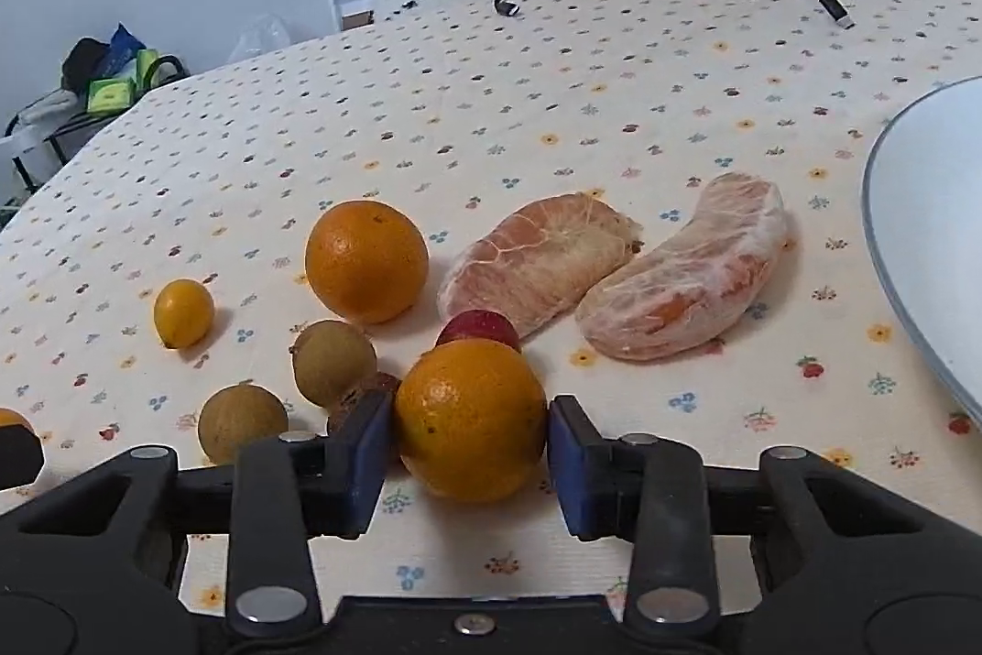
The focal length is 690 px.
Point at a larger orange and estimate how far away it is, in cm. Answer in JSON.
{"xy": [365, 249], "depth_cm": 21.5}
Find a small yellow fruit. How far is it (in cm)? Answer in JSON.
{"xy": [181, 307], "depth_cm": 24.0}
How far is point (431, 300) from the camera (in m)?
0.234
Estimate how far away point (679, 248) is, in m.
0.204
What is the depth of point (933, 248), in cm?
16.6
